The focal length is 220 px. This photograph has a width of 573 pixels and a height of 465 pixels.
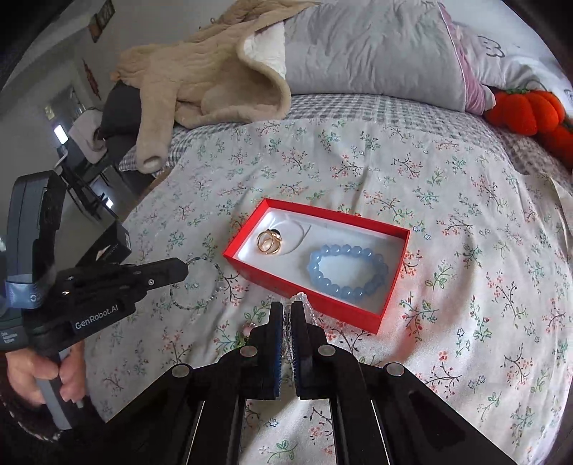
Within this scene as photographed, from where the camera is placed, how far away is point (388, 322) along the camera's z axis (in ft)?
0.652

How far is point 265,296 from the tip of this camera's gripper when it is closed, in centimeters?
13.2

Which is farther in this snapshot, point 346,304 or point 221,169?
point 221,169

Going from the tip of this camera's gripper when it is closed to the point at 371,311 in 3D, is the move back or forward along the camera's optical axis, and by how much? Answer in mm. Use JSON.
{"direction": "forward", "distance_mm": 42}

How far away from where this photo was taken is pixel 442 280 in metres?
0.203

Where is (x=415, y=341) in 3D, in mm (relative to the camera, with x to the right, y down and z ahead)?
(122, 86, 173)

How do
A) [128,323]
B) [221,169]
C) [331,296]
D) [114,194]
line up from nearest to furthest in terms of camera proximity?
[331,296] → [128,323] → [221,169] → [114,194]

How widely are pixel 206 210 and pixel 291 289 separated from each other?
25.5 cm

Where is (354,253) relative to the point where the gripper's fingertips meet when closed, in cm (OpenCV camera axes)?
(6.4, -3.5, 7.9)

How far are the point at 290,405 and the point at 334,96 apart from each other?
74.6cm

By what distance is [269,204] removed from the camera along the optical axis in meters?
0.277

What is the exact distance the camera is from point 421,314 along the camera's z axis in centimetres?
19.1

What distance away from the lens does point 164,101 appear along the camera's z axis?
0.651m

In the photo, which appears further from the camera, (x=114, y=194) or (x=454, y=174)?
(x=114, y=194)

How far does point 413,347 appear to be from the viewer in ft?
0.559

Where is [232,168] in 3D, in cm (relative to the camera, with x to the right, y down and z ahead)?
(-12.7, -19.2, 47.1)

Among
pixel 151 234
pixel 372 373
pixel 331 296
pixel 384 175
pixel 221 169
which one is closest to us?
pixel 372 373

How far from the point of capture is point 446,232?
0.233 meters

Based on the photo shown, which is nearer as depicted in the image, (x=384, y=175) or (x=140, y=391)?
(x=140, y=391)

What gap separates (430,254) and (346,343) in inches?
5.66

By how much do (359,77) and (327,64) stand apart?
108 mm

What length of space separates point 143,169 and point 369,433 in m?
0.931

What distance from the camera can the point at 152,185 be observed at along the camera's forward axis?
0.618 metres

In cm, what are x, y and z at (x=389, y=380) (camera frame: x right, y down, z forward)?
(3.4, 4.3, 5.9)

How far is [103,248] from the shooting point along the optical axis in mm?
368

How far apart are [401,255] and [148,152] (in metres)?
0.864

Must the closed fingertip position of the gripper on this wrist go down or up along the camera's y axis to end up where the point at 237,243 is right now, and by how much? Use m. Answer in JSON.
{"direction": "up", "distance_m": 0.047}
